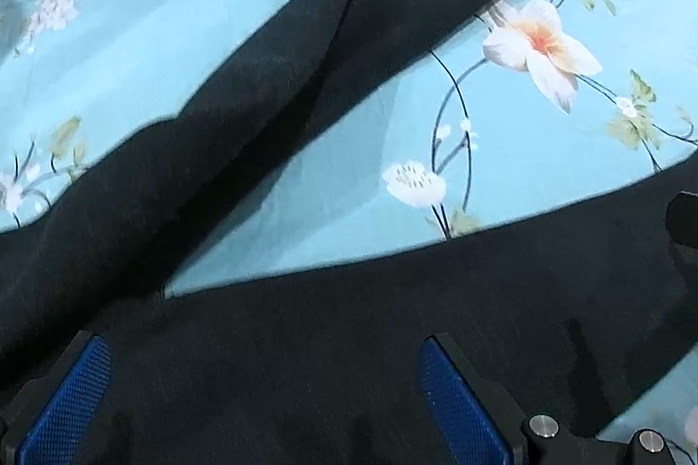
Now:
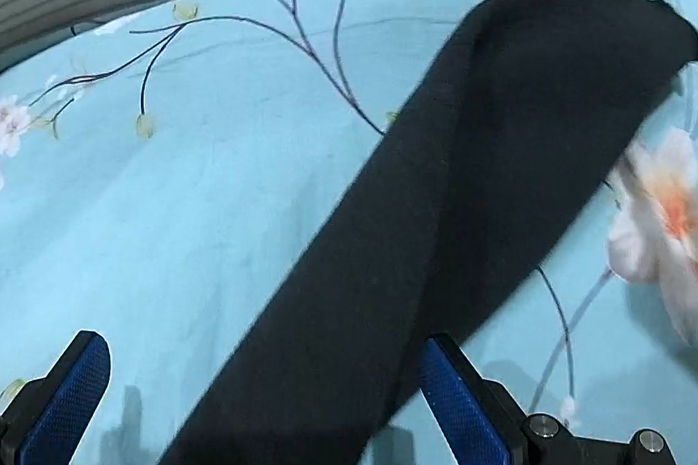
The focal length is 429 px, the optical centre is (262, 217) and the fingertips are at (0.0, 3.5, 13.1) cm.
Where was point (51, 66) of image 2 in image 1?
out of view
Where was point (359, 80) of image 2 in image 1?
out of view
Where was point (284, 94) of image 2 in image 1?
out of view
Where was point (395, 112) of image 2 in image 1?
out of view
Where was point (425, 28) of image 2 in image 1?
out of view
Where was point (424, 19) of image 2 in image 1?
out of view
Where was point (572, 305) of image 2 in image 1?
[458, 72]
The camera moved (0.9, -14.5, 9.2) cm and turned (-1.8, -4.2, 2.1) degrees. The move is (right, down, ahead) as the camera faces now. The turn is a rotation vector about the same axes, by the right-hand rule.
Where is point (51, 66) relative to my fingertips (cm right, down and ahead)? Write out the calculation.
Same point in image 1: out of view, so can't triangulate
Depth ~ 20.9 cm
Right of the camera ~ -11.8 cm
Down from the camera ~ -8.5 cm
From the fingertips = (right, down, depth) - fingertips = (-11.8, -8.5, 20.9) - (0.0, 3.5, 13.1) = (-11.8, -12.0, 7.8) cm
Would closing now pinch that exact spot? no
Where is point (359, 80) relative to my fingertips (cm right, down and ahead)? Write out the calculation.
Same point in image 1: out of view, so can't triangulate
Depth ~ 16.5 cm
Right of the camera ~ 3.9 cm
Down from the camera ~ -5.5 cm
From the fingertips = (right, down, depth) - fingertips = (3.9, -5.5, 16.5) - (0.0, 3.5, 13.1) = (3.9, -9.0, 3.4) cm
Would closing now pinch that exact spot? no
